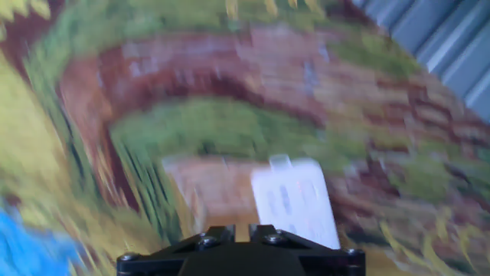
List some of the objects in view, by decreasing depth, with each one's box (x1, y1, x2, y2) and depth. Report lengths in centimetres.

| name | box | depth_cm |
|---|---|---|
| gray corrugated panel | [442, 21, 490, 97] | 39.1 |
| gray corrugated panel | [417, 0, 490, 76] | 39.0 |
| gray corrugated panel | [392, 0, 459, 54] | 38.7 |
| bright blue object | [0, 210, 80, 276] | 36.5 |

